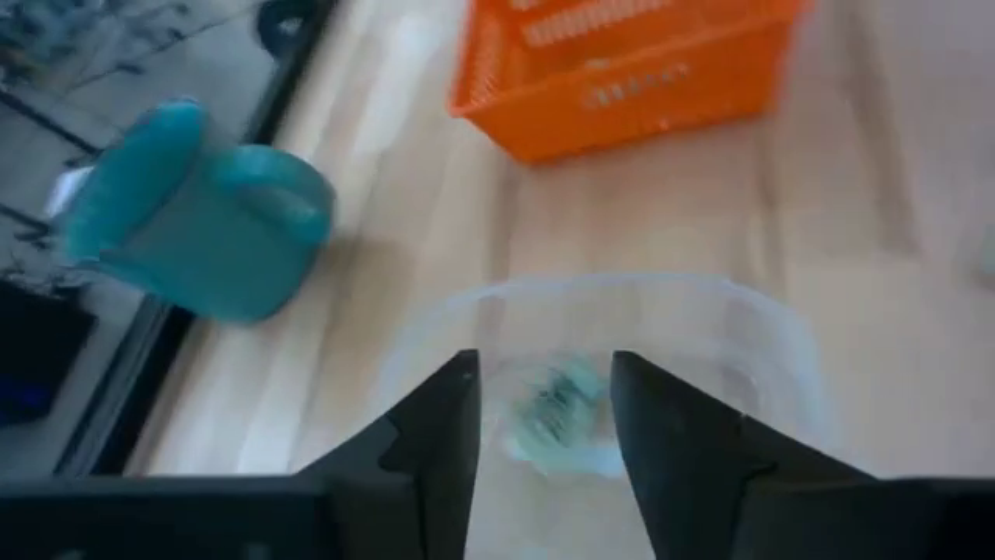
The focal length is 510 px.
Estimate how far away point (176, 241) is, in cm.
25.2
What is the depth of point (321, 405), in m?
0.262
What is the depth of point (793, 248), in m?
0.194
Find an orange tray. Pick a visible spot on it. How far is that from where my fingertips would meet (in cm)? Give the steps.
Where the fingertips would meet: pixel (548, 373), depth ≈ 11.0 cm
Orange tray: pixel (622, 70), depth ≈ 20.4 cm
Forward = object depth − fingertip depth = 20.4 − 11.0 = 9.4 cm
Right of the fingertips ≈ 3.9 cm
Down from the fingertips ≈ -10.6 cm
Distance = √(forward² + right² + down²) = √(9.4² + 3.9² + (-10.6)²) = 14.7 cm
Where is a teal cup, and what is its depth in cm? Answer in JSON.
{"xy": [204, 226], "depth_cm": 25.7}
